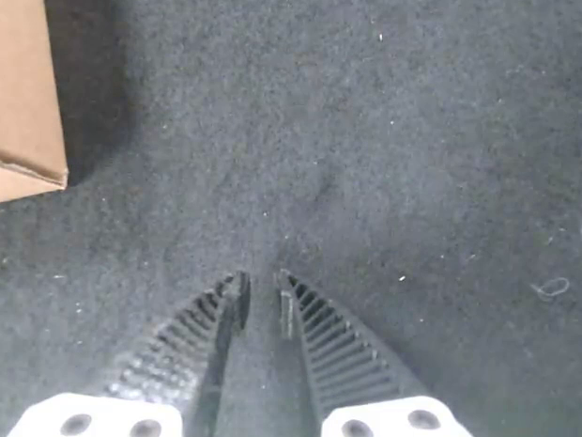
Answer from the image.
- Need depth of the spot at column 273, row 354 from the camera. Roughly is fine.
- 14 cm.
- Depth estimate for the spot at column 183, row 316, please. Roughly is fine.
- 10 cm.
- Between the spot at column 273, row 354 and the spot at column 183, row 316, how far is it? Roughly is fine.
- 5 cm.
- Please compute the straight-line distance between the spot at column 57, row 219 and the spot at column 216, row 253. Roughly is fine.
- 7 cm.
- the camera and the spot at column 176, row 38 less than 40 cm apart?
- Yes.
